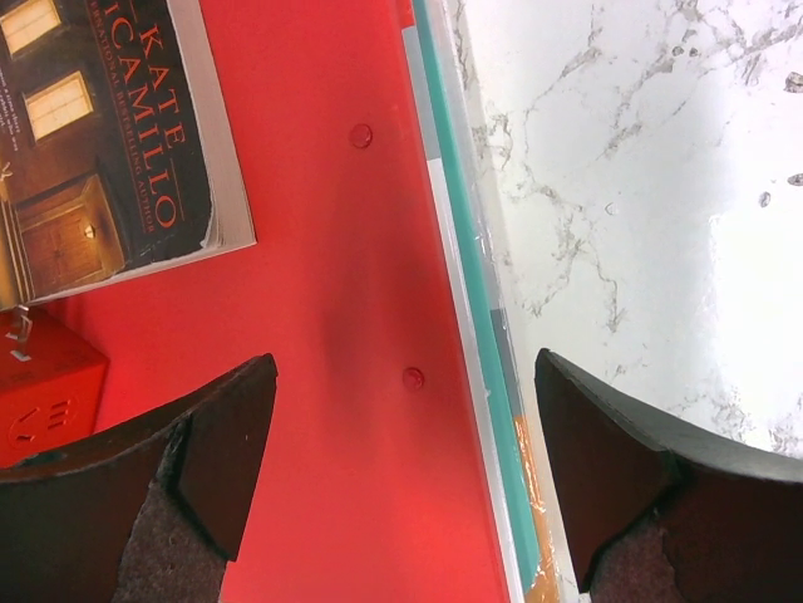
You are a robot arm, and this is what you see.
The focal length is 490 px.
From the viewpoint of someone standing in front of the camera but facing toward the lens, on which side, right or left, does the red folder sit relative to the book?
Left.

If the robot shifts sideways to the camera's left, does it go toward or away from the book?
Toward.

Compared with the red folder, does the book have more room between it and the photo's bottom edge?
Yes.

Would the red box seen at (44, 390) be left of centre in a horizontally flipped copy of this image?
No.

